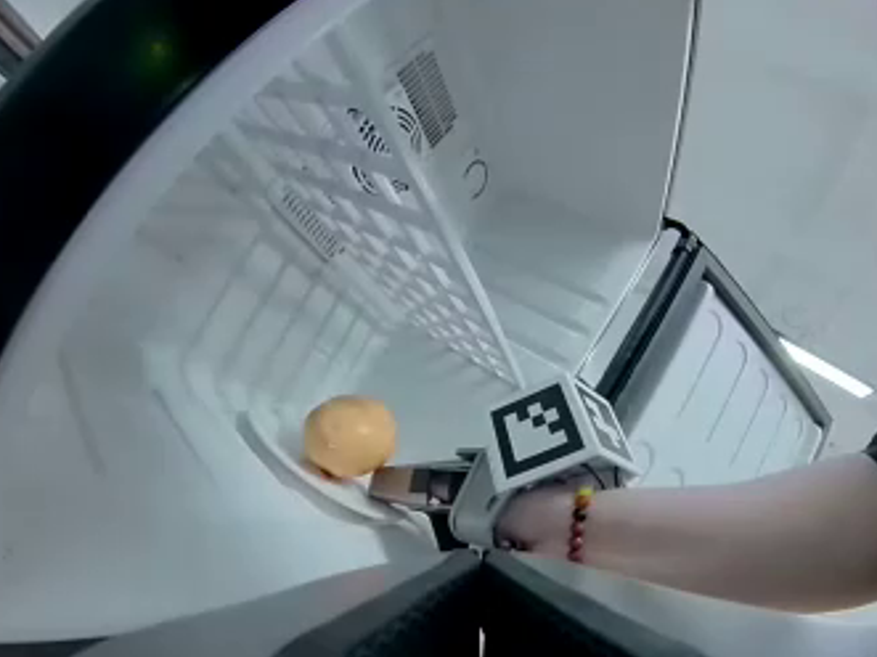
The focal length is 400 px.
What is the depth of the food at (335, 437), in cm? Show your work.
Actual span ≈ 7.2 cm
Opposite edges: (303, 437), (396, 437)
Span in the image = 396 − 303 = 93 px
Distance from the camera = focal length × actual span / span in the image = 400 × 7.2 / 93 = 31.0 cm
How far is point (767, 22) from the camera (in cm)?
163.1
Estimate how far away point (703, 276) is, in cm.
42.1
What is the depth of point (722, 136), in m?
2.468
